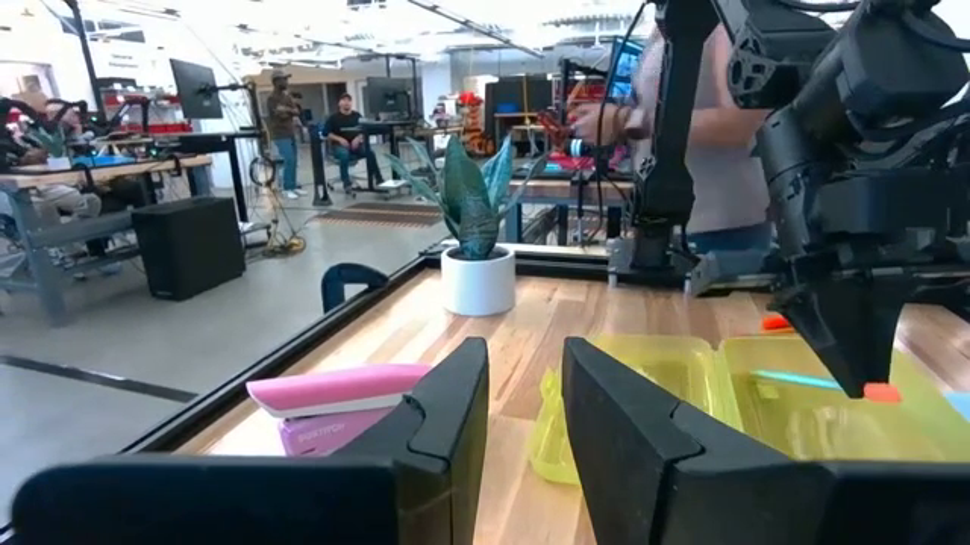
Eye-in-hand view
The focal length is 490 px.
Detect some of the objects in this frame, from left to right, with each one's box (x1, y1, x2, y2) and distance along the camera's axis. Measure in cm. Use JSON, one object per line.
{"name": "potted snake plant", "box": [27, 126, 71, 170], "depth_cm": 268.0}
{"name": "black box", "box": [132, 197, 246, 301], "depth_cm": 297.4}
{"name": "black computer monitor", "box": [170, 59, 223, 120], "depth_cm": 352.5}
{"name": "pink stapler", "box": [247, 365, 430, 456], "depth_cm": 33.8}
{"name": "black chair", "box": [321, 263, 390, 313], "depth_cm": 70.5}
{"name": "black computer monitor", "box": [365, 77, 414, 118], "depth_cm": 456.0}
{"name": "potted snake plant", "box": [388, 138, 546, 316], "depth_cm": 61.7}
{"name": "yellow plastic container", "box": [529, 336, 740, 484], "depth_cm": 48.9}
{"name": "yellow plastic container", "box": [717, 336, 970, 462], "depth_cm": 40.1}

